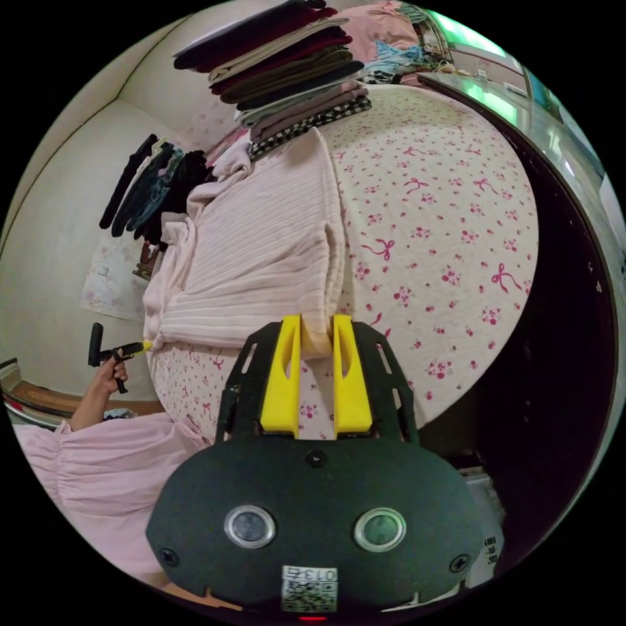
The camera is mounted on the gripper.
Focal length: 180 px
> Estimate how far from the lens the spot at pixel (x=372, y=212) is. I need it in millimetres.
207 mm
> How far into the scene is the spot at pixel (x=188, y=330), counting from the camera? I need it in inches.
12.0 in
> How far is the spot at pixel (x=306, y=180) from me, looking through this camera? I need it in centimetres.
27.9 cm
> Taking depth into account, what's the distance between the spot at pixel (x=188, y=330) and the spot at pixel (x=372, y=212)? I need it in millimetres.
367 mm
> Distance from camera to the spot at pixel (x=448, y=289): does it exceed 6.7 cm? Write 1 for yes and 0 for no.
1
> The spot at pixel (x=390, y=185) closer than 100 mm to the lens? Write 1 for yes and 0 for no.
0
